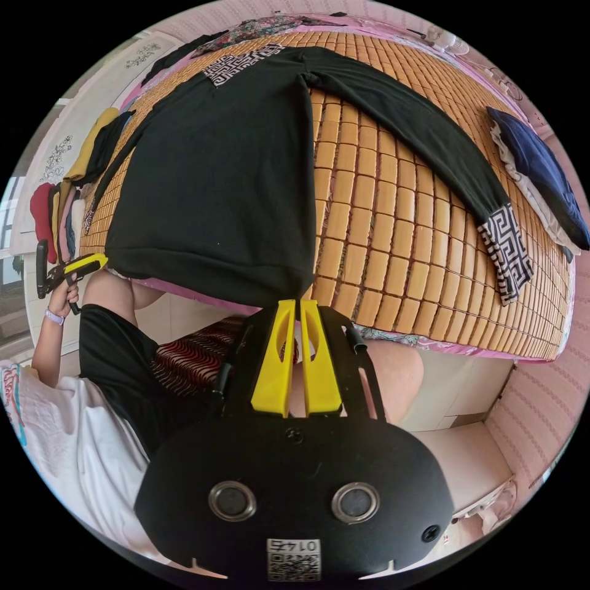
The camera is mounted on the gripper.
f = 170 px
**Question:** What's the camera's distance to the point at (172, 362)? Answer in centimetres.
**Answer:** 33.0 cm, roughly.

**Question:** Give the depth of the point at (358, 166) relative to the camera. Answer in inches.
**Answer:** Looks like 5.9 in.

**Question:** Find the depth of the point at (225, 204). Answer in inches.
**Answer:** I'd estimate 7.0 in.

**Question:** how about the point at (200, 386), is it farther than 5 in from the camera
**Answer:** yes

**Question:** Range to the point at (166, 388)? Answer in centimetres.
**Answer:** About 27.0 cm.

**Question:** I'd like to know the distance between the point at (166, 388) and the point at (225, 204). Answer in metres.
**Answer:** It comes to 0.361 m.

